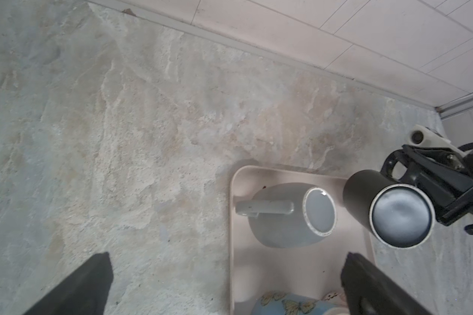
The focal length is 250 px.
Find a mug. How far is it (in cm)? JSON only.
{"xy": [291, 212], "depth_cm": 29.6}
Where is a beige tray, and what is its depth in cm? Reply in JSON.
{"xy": [301, 271], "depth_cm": 37.4}
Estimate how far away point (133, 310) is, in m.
0.275
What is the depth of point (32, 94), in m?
0.308
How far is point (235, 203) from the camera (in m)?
0.366
